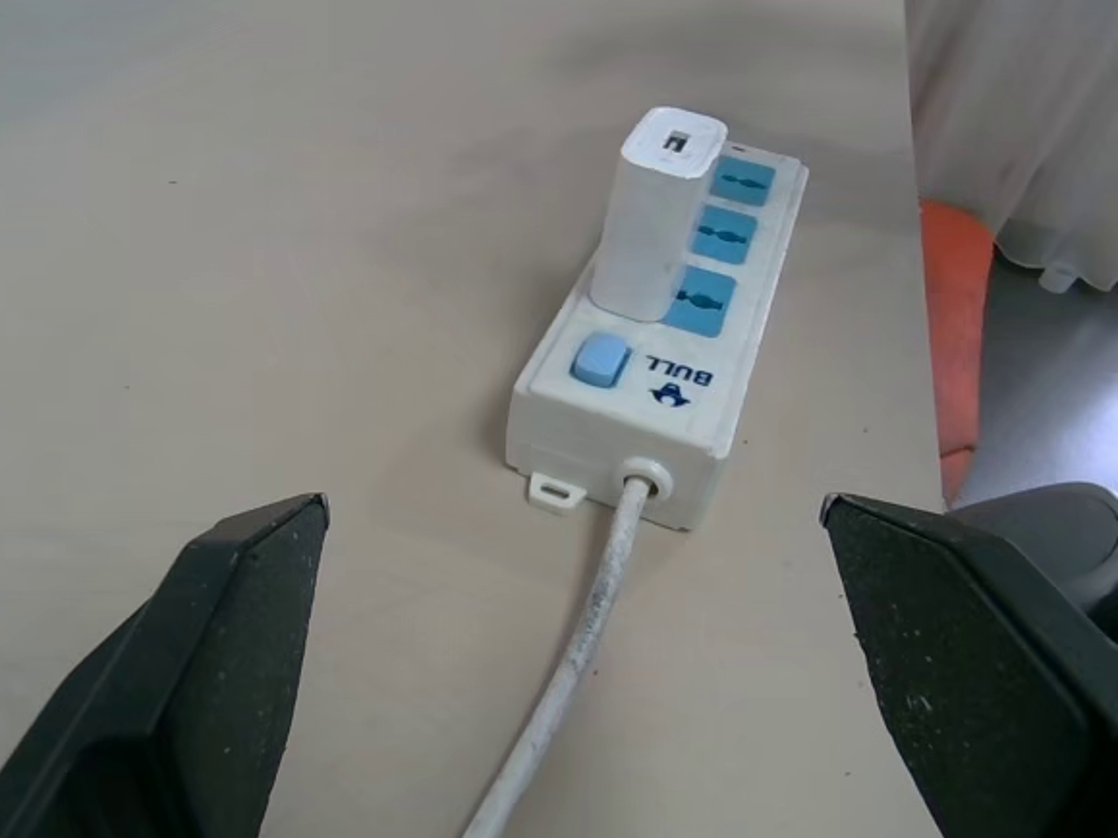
**How wide is the white charger, for grasping purposes? (in inches)**
about 0.9 in

**how long the white charger is? (in inches)**
about 2.1 in

